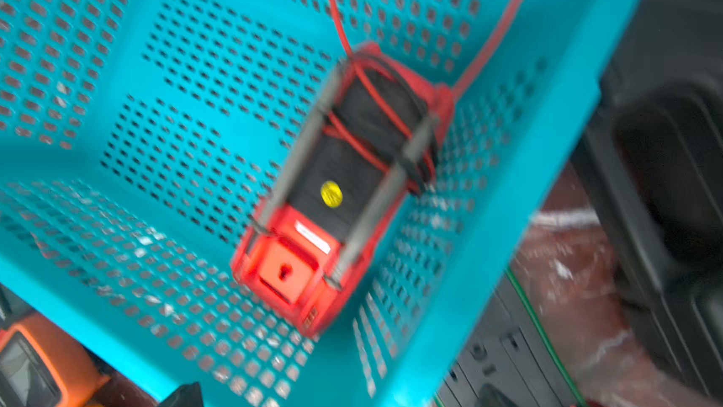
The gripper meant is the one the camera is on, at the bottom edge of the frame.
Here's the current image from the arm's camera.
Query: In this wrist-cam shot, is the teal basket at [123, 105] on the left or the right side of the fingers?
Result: The teal basket at [123, 105]? left.
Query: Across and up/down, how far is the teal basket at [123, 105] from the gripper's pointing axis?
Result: Move the gripper 7.7 inches left and 2.9 inches up.
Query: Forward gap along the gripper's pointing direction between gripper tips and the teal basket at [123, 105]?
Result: Around 8.6 inches to go.
